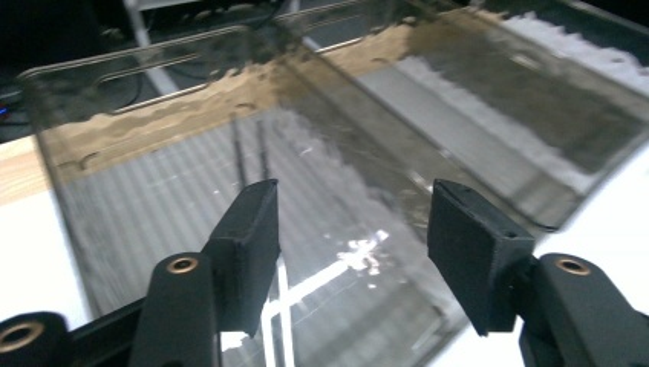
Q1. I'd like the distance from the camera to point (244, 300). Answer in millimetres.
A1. About 73 mm.

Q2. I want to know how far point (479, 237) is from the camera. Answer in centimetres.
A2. Roughly 7.5 cm.

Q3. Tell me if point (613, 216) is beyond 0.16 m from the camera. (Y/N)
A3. Y.

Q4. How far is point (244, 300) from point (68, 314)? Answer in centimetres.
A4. Estimated: 17.9 cm.

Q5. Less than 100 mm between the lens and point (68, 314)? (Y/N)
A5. N.

